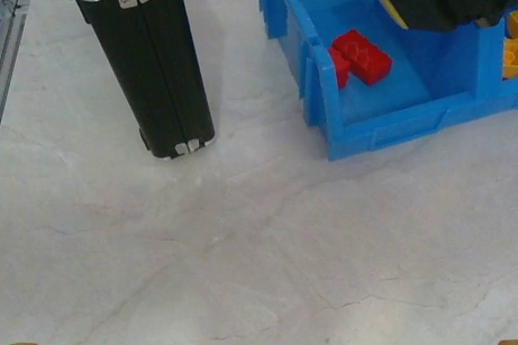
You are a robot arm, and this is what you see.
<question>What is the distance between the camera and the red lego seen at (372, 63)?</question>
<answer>47 cm</answer>
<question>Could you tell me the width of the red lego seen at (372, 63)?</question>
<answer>4 cm</answer>
